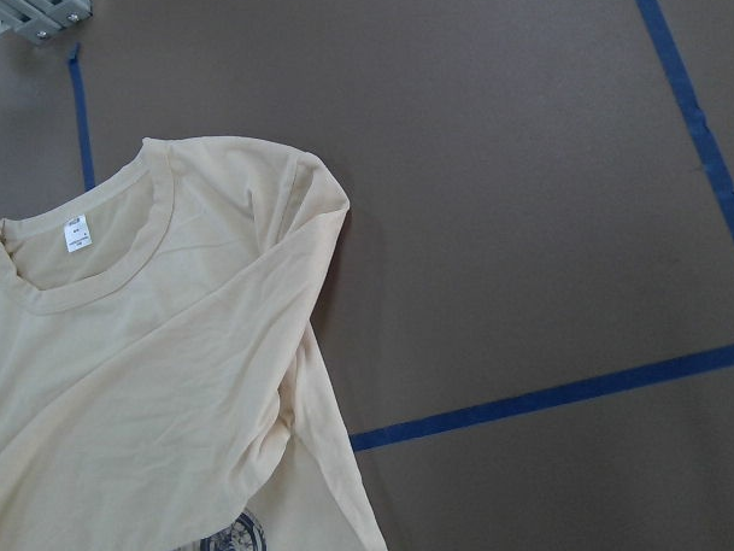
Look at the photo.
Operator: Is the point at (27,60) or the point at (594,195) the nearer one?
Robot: The point at (594,195).
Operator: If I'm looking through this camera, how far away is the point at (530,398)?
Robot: 304 millimeters.
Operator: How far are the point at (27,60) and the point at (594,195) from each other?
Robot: 473 millimeters.
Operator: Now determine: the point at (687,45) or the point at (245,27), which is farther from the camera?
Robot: The point at (245,27).
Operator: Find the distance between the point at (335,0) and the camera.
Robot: 384 millimeters.
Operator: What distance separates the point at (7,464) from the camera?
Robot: 407 millimeters.
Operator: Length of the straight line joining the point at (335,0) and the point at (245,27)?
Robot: 71 millimeters.
